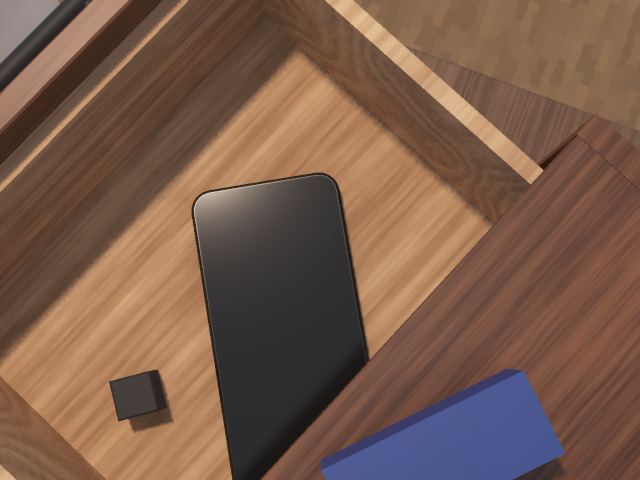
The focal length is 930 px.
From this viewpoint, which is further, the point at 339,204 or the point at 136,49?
the point at 339,204

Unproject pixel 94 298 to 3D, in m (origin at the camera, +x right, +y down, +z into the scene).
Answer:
(-0.114, 0.030, 0.471)

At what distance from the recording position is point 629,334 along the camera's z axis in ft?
1.11

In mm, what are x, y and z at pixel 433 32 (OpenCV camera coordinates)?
(186, -340, 1526)

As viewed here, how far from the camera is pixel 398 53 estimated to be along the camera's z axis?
1.270 ft

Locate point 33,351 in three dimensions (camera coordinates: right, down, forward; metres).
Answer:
(-0.144, 0.056, 0.468)

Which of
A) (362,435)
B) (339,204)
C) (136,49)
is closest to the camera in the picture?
(362,435)

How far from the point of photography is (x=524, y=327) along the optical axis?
1.110 feet

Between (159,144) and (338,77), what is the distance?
99 millimetres

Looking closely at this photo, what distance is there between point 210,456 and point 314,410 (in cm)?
5.7

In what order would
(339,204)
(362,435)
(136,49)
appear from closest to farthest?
(362,435) → (136,49) → (339,204)

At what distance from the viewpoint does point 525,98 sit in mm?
635

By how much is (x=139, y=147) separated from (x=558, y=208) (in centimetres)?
23.0

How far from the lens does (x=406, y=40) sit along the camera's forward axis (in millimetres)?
1525

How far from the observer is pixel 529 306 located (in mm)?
339

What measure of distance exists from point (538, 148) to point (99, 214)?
307 millimetres

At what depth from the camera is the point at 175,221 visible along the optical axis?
0.48m

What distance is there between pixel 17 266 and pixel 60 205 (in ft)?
0.14

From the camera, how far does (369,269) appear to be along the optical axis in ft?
1.55

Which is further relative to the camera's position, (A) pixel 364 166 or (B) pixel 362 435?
(A) pixel 364 166

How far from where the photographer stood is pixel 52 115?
385 mm

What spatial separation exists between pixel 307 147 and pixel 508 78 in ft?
3.62

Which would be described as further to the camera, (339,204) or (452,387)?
(339,204)
